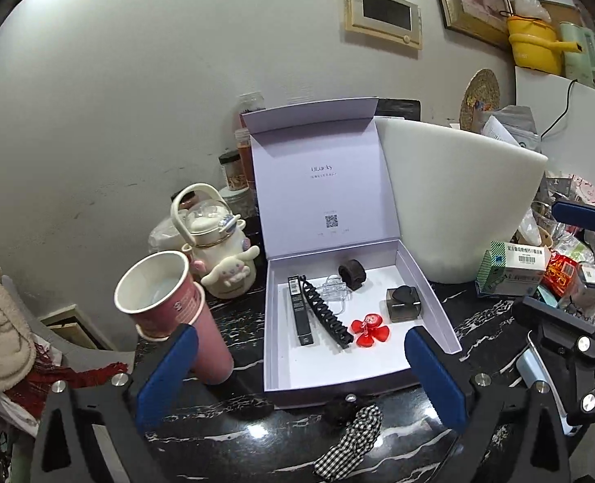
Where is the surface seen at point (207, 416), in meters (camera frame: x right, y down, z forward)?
(-0.116, 0.223, 0.248)

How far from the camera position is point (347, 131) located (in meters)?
0.403

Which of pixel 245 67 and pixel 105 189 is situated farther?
pixel 105 189

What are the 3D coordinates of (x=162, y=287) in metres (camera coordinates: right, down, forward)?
(-0.153, 0.051, 0.251)

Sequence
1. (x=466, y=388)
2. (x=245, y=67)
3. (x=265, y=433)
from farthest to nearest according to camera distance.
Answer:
(x=245, y=67), (x=265, y=433), (x=466, y=388)

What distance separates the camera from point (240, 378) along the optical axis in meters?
0.295

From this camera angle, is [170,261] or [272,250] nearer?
[170,261]

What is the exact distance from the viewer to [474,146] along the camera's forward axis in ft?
0.806

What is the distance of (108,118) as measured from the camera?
0.409 metres

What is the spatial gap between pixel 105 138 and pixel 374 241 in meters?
0.635

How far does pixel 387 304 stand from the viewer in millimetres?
344

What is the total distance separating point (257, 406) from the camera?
0.258m

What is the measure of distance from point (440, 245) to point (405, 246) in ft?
0.192

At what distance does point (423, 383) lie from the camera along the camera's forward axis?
83 millimetres

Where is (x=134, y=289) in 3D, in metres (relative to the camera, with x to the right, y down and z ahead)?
(-0.177, 0.050, 0.227)

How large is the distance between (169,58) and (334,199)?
0.481 m

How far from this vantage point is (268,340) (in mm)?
286

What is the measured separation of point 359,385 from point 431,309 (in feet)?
0.480

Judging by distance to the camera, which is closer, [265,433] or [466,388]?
[466,388]

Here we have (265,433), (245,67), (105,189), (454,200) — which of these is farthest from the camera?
(105,189)

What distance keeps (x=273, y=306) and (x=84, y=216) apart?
1.919ft

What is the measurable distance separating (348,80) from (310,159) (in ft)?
0.998

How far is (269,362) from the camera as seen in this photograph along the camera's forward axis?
26.4 cm
